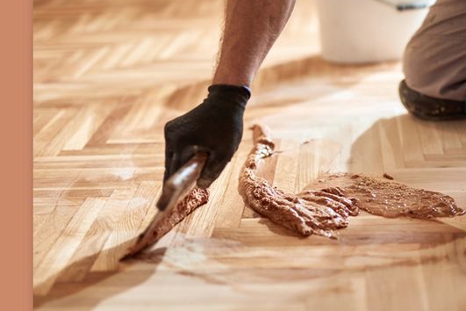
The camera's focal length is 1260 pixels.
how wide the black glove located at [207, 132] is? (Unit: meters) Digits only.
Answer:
0.09
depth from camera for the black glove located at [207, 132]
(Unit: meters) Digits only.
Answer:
1.82
